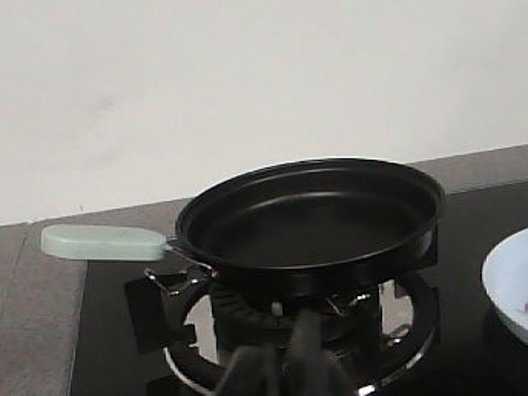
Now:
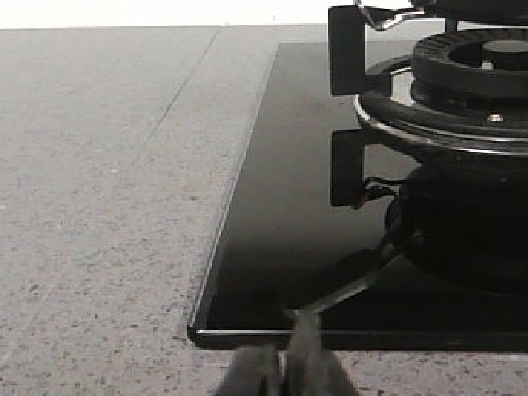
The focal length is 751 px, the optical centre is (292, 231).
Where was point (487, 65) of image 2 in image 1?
[276, 305]
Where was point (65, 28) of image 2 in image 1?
out of view
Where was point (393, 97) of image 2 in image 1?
[199, 345]
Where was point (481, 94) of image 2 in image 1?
[273, 346]
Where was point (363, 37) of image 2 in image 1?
[160, 302]
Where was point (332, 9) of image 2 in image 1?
[127, 285]
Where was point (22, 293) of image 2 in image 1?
out of view
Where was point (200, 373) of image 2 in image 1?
out of view
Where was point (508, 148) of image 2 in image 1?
out of view
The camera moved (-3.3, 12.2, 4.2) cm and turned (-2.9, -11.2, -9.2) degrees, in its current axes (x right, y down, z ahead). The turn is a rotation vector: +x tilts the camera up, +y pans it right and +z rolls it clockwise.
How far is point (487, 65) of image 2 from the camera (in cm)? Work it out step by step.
Match in image 1: (276, 305)
Lens distortion: small
Without the rotation = (276, 305) rotated by (2.9, 11.2, 9.2) degrees = (415, 276)
Shift in y = 276 - 65 = 211 px
Pixels from centre = 276 - 231 = 45 px
Depth = (focal length × move down - pixels from centre × move ahead) / shift = (751 × 12.2 - 45 × 4.2) / 211 = (9162.2 - 189) / 211 = 8973.2 / 211 = 42.5 cm
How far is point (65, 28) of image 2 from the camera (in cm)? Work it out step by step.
Match in image 1: out of view, so can't triangulate
Estimated depth ≈ 71.6 cm
